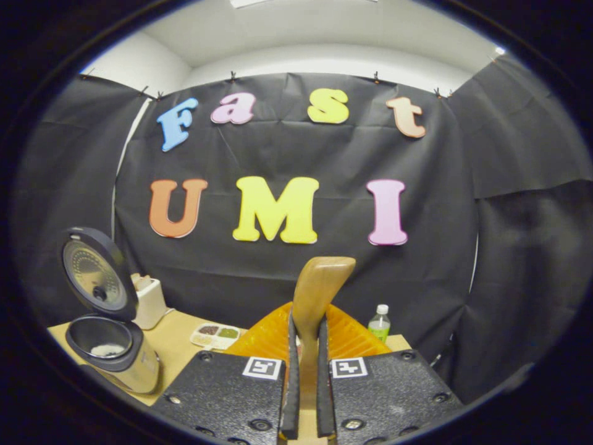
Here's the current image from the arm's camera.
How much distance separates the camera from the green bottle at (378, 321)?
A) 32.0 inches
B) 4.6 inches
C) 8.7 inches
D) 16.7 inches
D) 16.7 inches
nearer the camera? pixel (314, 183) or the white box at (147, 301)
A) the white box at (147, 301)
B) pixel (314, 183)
A) the white box at (147, 301)
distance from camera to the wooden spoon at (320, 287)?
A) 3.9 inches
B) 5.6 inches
A) 3.9 inches
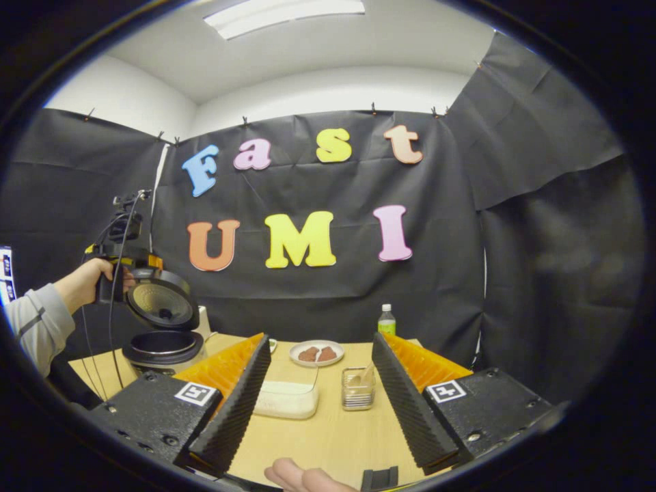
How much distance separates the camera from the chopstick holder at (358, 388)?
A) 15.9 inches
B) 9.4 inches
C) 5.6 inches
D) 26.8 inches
A) 15.9 inches
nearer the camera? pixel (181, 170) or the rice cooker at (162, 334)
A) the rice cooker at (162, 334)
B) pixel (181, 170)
A) the rice cooker at (162, 334)
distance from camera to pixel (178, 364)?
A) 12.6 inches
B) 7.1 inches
A) 12.6 inches
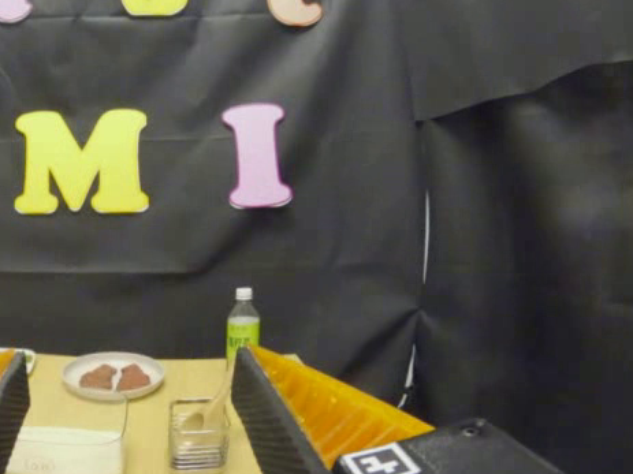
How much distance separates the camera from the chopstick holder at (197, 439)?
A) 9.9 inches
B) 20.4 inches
B) 20.4 inches
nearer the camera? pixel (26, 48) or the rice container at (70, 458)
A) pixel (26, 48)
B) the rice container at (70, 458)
B) the rice container at (70, 458)
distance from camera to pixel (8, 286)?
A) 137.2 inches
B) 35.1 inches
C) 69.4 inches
B) 35.1 inches
